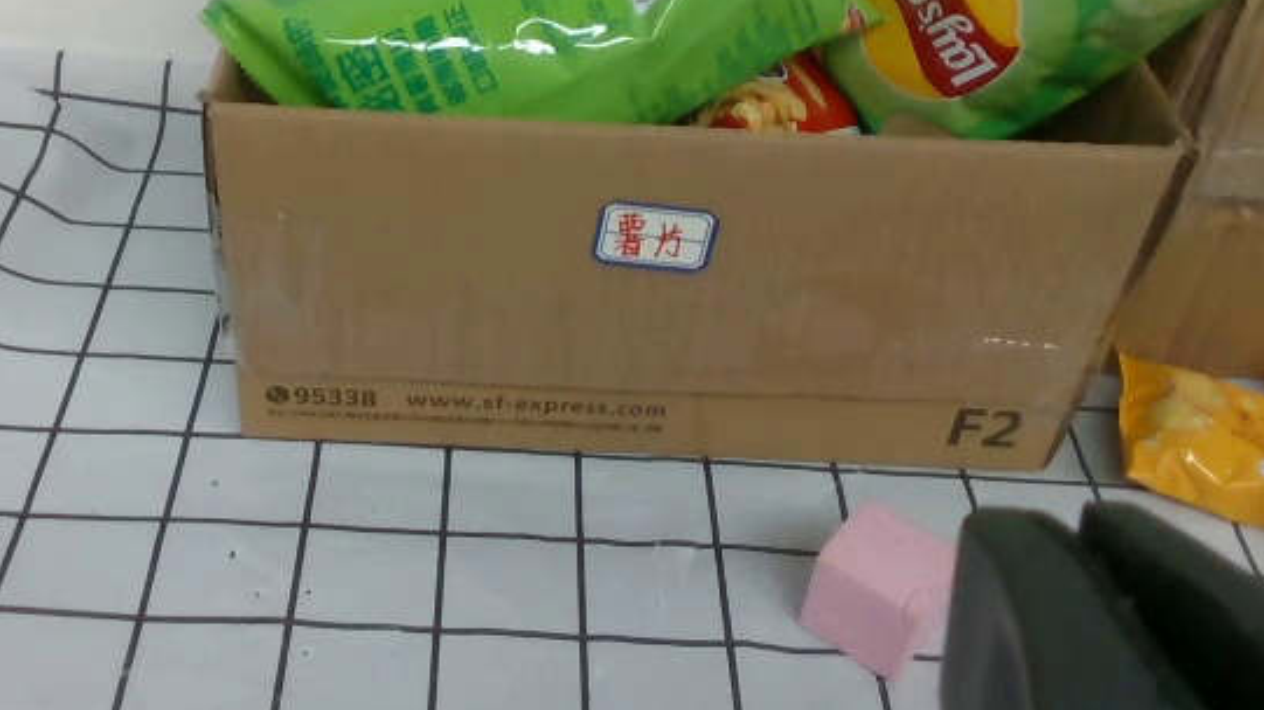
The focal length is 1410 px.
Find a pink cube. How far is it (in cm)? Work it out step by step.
Position in the image: (877, 589)
Edge pixels: (850, 656), (918, 526)
Apparent size = sqrt((918 - 850)**2 + (656 - 526)**2) = 147 px
Real size ~ 4.8 cm
Distance from the camera = focal length * real size / apparent size = 1410 * 4.8 / 147 = 46.0 cm
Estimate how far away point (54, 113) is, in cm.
65.6
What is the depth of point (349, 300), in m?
0.478
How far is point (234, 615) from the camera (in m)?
0.470
